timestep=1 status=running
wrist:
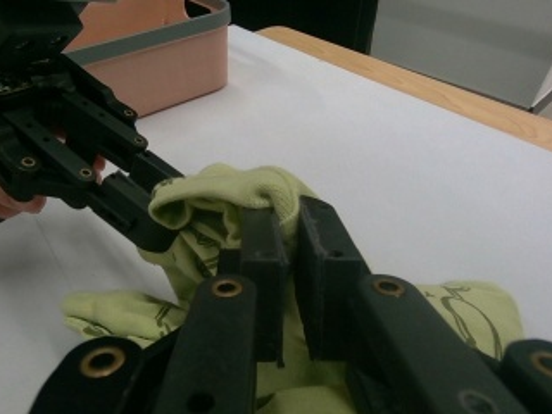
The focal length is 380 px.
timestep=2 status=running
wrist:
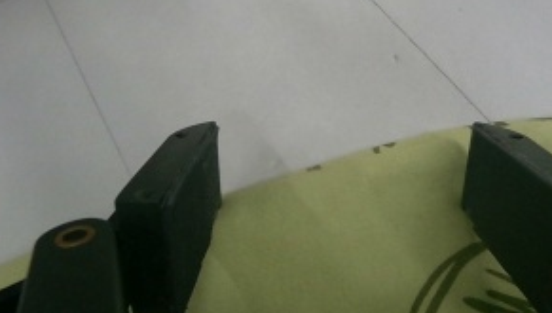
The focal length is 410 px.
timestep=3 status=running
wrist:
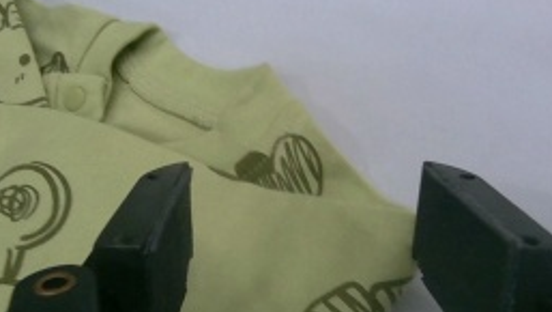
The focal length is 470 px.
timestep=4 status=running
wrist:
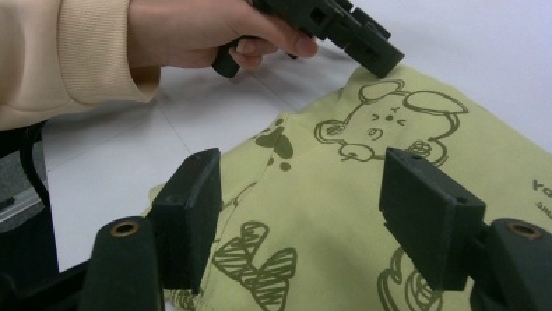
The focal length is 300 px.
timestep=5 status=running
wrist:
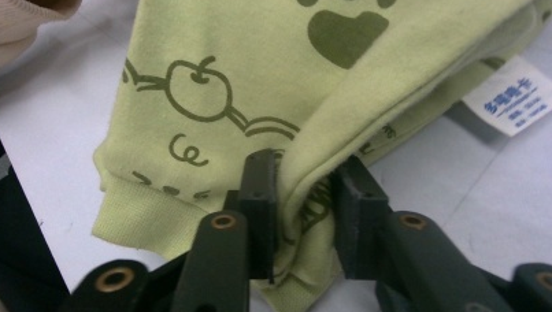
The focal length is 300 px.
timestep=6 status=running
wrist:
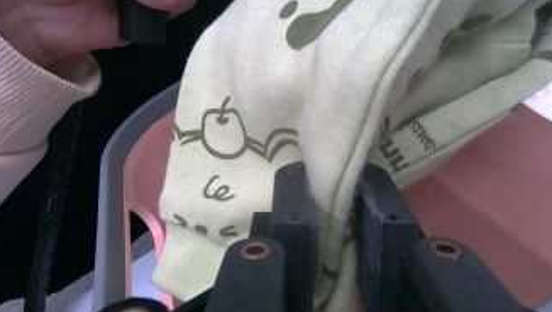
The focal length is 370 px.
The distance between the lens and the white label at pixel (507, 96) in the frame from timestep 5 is 11 cm.
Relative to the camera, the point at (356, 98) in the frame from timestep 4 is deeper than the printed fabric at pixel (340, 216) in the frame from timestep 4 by 7 cm.
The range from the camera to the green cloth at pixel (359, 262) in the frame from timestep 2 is 10 cm.
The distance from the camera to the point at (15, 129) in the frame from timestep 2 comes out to 12 cm.
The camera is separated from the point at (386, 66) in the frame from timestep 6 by 8 cm.
